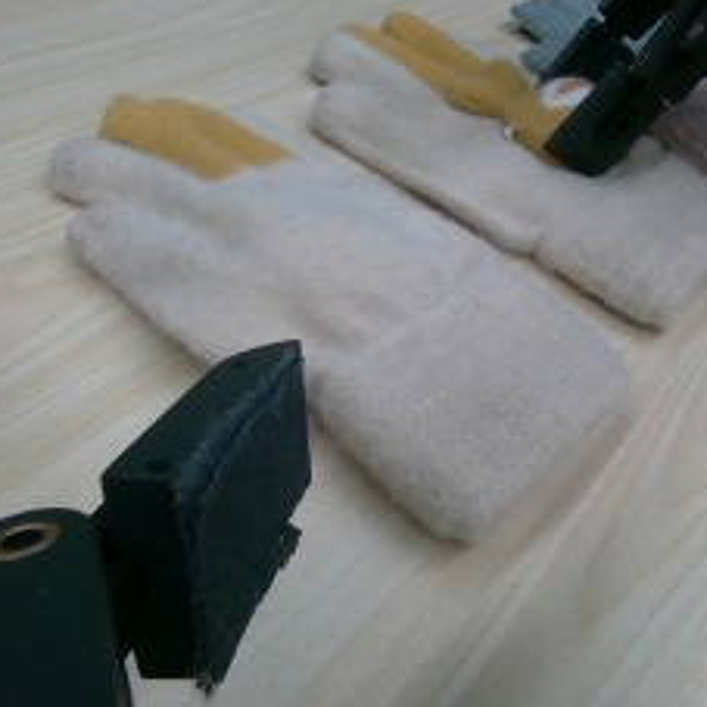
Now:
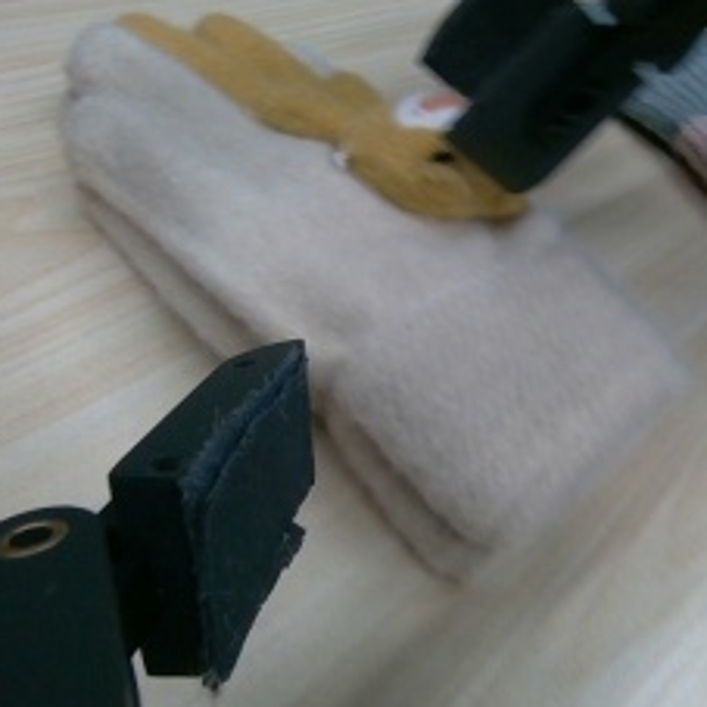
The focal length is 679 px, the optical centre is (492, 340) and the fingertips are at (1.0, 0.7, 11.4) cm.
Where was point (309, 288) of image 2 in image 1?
[302, 304]
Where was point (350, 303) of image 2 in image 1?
[338, 318]
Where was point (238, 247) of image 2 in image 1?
[229, 287]
